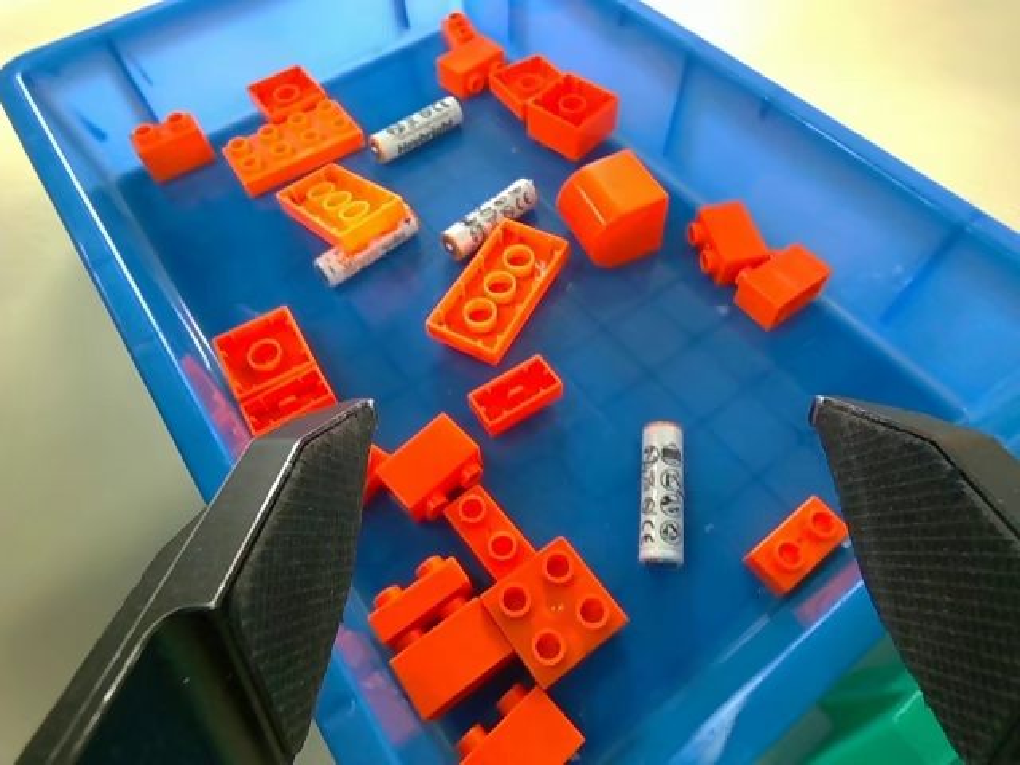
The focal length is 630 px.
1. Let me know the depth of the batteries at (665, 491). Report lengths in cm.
19.2
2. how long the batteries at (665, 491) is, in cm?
4.5
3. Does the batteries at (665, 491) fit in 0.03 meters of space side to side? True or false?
true
